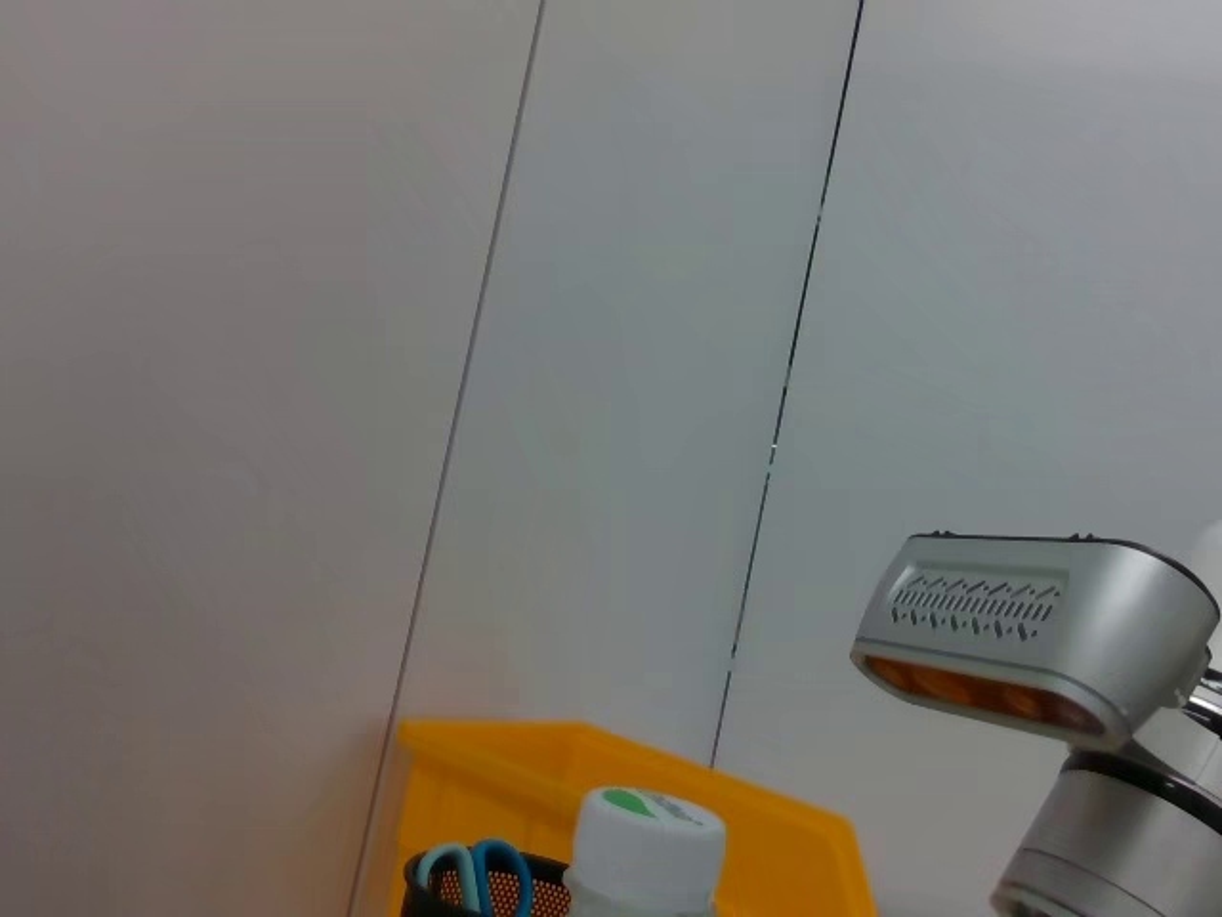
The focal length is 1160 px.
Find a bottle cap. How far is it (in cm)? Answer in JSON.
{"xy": [648, 841], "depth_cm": 23.5}
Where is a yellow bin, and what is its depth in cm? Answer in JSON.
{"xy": [770, 843], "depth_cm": 59.4}
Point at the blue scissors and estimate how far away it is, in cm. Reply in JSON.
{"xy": [480, 877], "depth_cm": 44.1}
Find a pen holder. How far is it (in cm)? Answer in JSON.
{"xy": [545, 885], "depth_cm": 45.9}
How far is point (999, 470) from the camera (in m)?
0.887
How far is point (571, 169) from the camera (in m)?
0.689
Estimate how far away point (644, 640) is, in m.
0.841
